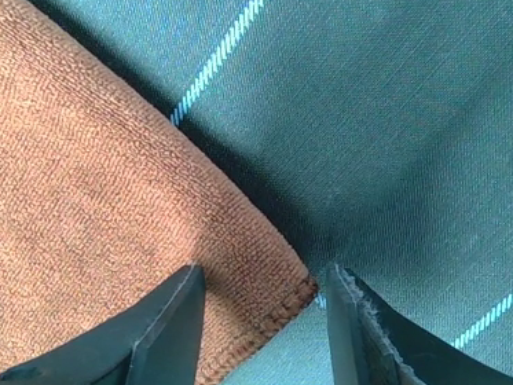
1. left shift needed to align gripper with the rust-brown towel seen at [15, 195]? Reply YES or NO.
YES.
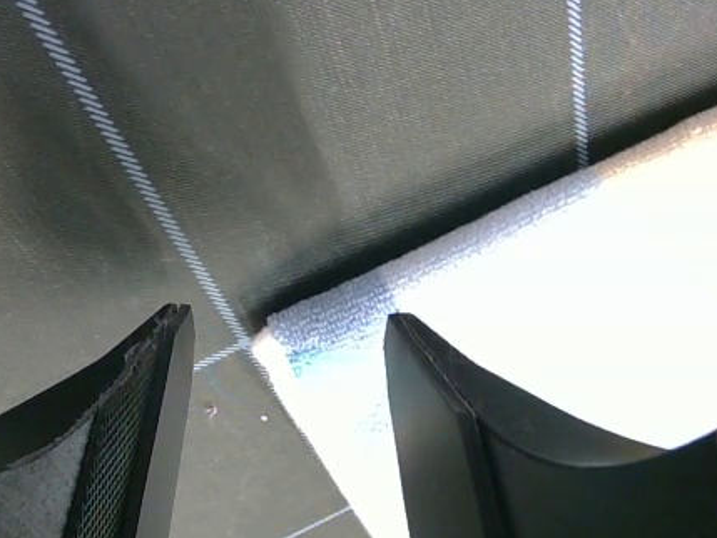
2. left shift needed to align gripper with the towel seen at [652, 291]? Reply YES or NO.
NO.
